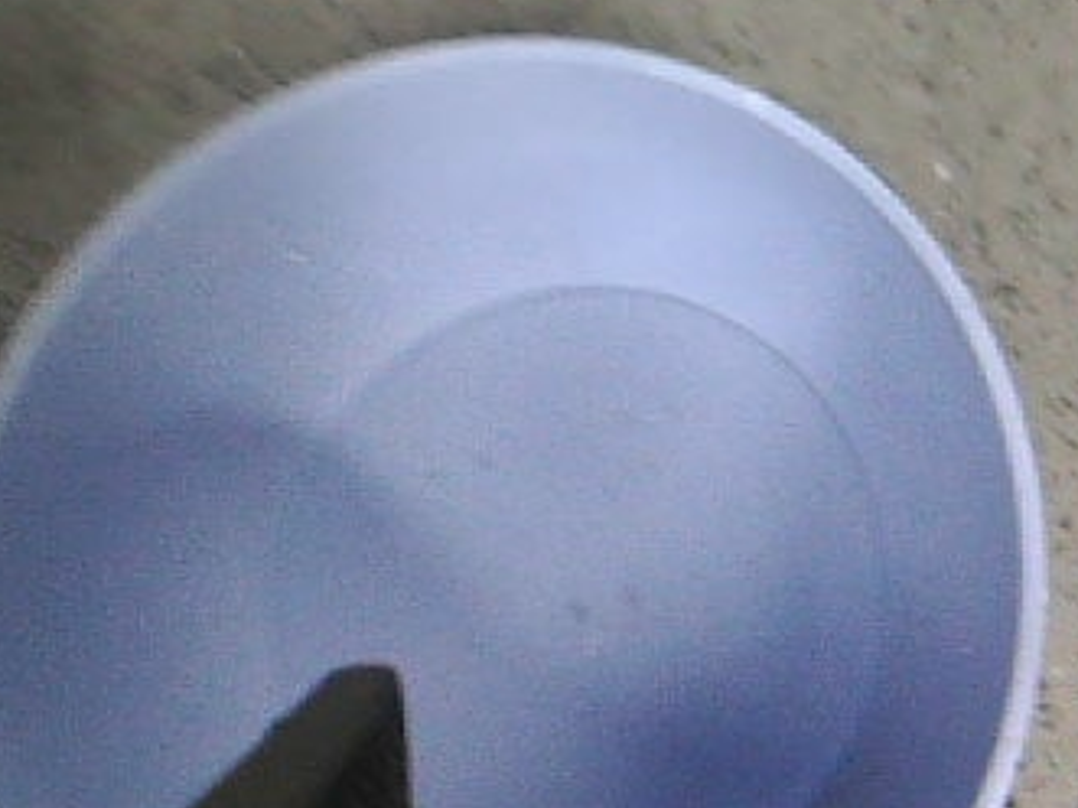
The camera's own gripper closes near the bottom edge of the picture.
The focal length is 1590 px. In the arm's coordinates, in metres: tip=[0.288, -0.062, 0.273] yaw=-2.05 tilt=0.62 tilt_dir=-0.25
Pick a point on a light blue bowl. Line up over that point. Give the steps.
Light blue bowl: at (522, 373)
Where the gripper would land: (908, 745)
Error right in the picture ≈ -0.068 m
Error up in the picture ≈ 0.066 m
Picture right, in the arm's axes = (cos(yaw), sin(yaw)) = (cos(-2.05), sin(-2.05)) = (-0.461, -0.887)
Picture up, in the arm's axes = (-sin(yaw), cos(yaw)) = (0.887, -0.461)
Move = error right × picture right + error up × picture up = -0.068 × (-0.461, -0.887) + 0.066 × (0.887, -0.461) = (0.090, 0.030) m
Goal = tip + move = (0.288, -0.062) + (0.090, 0.030) = (0.378, -0.032) m
Distance to move = √(0.090² + 0.030²) = 0.095 m
Lined up before moving (within 0.02 m)? 0.095 ≥ 0.02, so no
